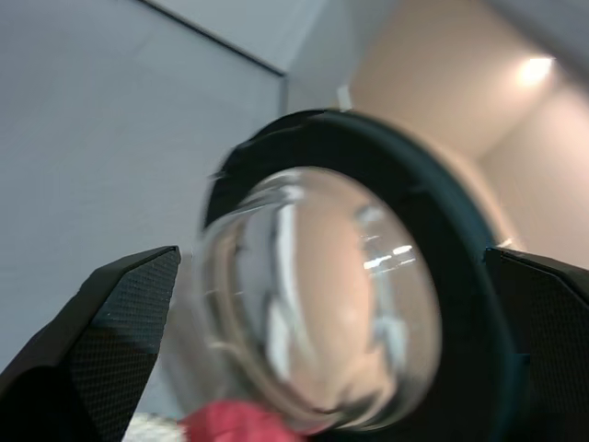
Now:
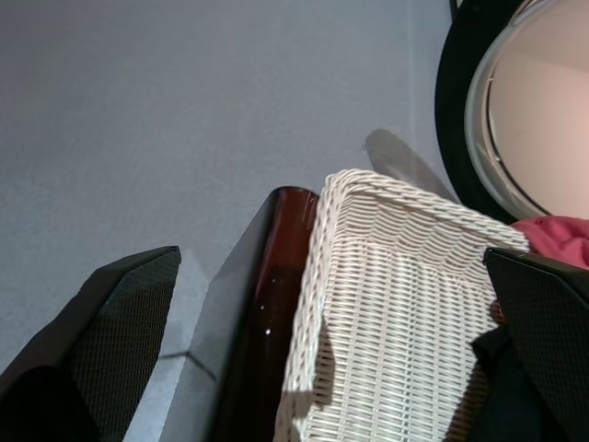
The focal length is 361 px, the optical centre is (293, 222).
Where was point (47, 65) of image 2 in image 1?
out of view
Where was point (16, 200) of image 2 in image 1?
out of view
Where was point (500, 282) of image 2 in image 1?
on the gripper
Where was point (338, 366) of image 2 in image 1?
out of view
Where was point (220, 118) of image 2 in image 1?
out of view
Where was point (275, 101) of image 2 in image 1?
[69, 216]
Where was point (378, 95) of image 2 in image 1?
[187, 220]
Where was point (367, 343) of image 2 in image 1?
out of view
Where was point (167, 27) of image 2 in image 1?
out of view
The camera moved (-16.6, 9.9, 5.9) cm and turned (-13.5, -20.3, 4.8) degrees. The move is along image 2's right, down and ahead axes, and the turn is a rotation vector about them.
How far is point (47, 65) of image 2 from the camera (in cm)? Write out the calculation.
In image 1: out of view, so can't triangulate
Depth ≈ 76.4 cm
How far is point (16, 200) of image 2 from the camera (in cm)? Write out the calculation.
In image 1: out of view, so can't triangulate
Depth ≈ 62.0 cm
